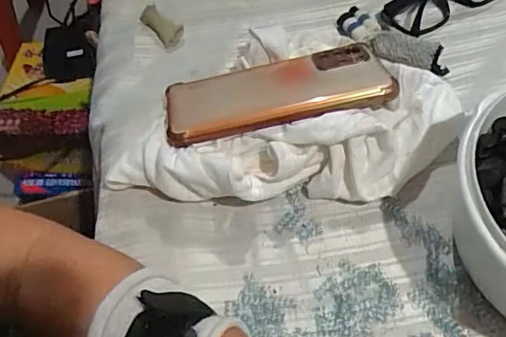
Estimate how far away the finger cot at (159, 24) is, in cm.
45.8
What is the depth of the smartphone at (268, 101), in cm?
36.8
